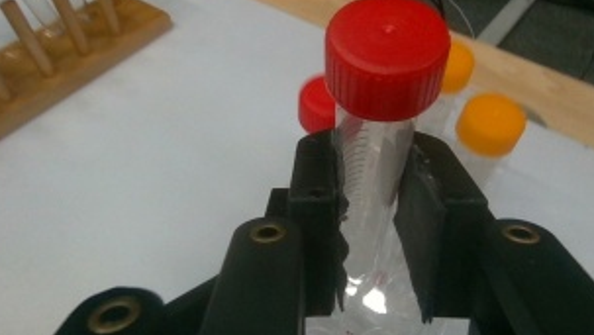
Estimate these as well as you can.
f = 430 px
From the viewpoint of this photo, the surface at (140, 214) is 10.1 inches away.
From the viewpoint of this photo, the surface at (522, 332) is 2.1 inches away.
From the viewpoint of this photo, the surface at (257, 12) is 15.0 inches away.
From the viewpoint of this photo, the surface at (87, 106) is 12.3 inches away.
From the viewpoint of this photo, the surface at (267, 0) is 16.9 inches away.
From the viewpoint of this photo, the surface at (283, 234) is 2.8 inches away.
